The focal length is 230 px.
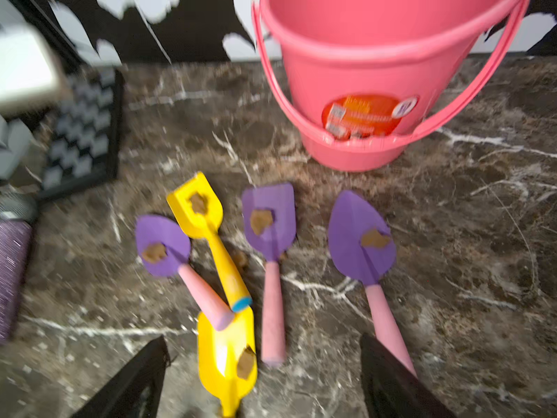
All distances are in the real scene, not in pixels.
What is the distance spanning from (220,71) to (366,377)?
53.1 centimetres

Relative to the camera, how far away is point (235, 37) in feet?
1.580

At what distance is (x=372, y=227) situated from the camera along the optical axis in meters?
0.298

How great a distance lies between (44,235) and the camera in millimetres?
378

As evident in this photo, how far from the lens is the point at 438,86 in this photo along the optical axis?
0.223m

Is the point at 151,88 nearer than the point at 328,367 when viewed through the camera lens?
No

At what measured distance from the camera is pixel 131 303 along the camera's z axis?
308 millimetres

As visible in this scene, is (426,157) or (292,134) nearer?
(426,157)

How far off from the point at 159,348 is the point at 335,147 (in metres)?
0.238

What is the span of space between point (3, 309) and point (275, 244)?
0.417 metres

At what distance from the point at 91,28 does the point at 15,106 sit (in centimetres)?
57.3

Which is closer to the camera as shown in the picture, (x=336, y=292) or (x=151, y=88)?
(x=336, y=292)

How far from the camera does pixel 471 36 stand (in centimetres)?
17.7

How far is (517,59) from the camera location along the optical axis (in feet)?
1.274

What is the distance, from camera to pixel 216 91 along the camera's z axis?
1.508ft

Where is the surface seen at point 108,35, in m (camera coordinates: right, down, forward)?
(-0.401, -0.380, 0.525)

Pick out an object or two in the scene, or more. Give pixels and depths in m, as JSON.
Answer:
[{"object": "square purple trowel", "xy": [282, 203], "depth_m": 0.318}, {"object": "yellow trowel", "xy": [227, 358], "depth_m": 0.260}, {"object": "pointed purple trowel", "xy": [357, 234], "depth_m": 0.303}]

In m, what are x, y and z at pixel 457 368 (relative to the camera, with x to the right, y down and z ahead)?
(0.175, 0.146, 0.243)
